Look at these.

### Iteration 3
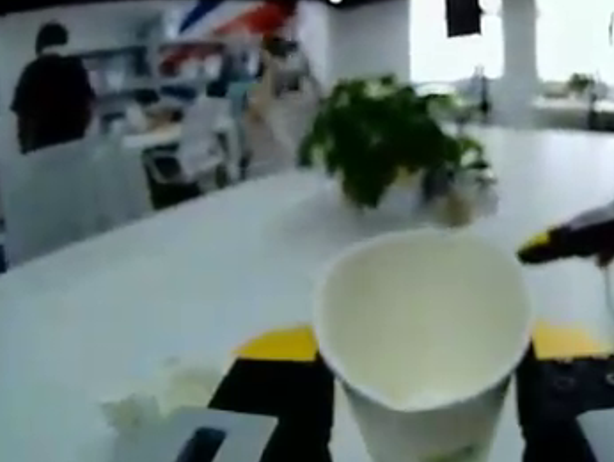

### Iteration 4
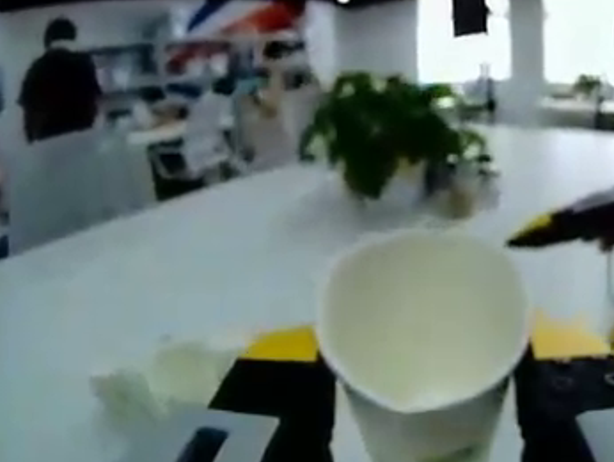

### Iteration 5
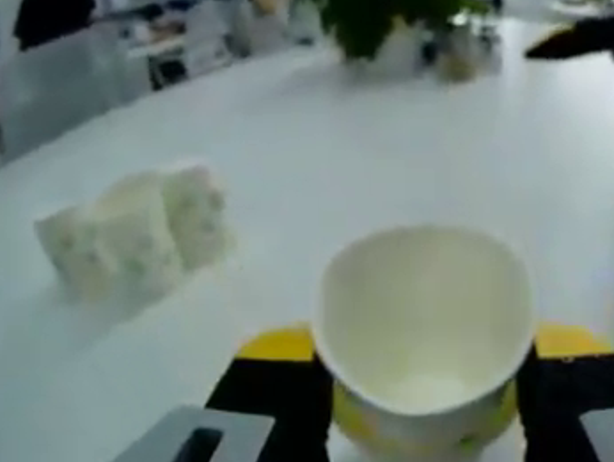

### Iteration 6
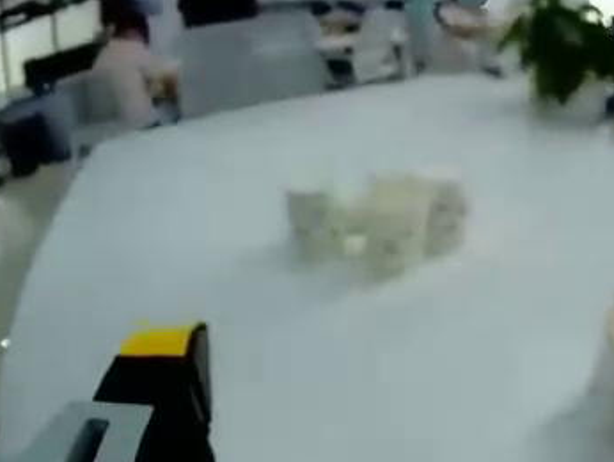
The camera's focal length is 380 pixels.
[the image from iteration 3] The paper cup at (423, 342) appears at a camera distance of 11.7cm.
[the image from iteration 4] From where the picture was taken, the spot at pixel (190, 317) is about 54.1cm away.
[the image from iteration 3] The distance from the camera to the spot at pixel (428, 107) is 70.1cm.
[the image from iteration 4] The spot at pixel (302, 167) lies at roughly 131.6cm from the camera.
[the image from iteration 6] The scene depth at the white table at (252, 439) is 23.7cm.
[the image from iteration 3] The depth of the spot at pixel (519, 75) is 460.5cm.
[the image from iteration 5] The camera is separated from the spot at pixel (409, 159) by 41.7cm.
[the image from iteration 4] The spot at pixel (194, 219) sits 93.6cm from the camera.
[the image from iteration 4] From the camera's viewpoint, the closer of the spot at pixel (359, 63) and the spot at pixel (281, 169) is the spot at pixel (281, 169).
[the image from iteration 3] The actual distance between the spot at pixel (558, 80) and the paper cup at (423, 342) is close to 575.0cm.
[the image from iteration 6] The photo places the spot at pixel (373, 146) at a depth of 66.9cm.
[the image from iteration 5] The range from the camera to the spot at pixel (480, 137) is 42.9cm.
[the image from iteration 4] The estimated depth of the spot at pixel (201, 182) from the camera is 284.8cm.
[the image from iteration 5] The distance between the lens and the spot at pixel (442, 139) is 44.4cm.
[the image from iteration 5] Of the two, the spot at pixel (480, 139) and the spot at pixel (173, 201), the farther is the spot at pixel (480, 139).
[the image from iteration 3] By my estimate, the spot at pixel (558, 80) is 418.4cm from the camera.
